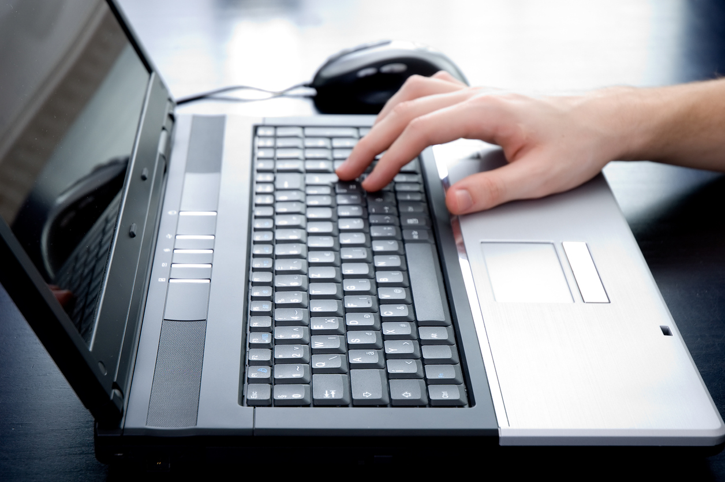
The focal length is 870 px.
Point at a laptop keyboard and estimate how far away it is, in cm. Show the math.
Pixel: (343, 283)
Edges: (296, 128), (381, 404)
Span in pixels = sqrt((381 - 296)**2 + (404 - 128)**2) = 289 px
Physical span ~ 20.4 cm
Distance from the camera = focal length * physical span / span in pixels = 870 * 20.4 / 289 = 61.4 cm
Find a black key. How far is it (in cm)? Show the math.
Pixel: (425, 284)
Edges: (417, 243), (434, 325)
Span in pixels = sqrt((434 - 417)**2 + (325 - 243)**2) = 84 px
Physical span ~ 6.0 cm
Distance from the camera = focal length * physical span / span in pixels = 870 * 6.0 / 84 = 62.1 cm
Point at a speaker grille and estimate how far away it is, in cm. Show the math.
Pixel: (177, 374)
Edges: (169, 426), (186, 321)
Span in pixels = sqrt((186 - 169)**2 + (426 - 321)**2) = 106 px
Physical span ~ 6.8 cm
Distance from the camera = focal length * physical span / span in pixels = 870 * 6.8 / 106 = 55.8 cm
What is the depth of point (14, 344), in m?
0.631
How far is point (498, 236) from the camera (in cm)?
66.3
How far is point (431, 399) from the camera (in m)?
0.550
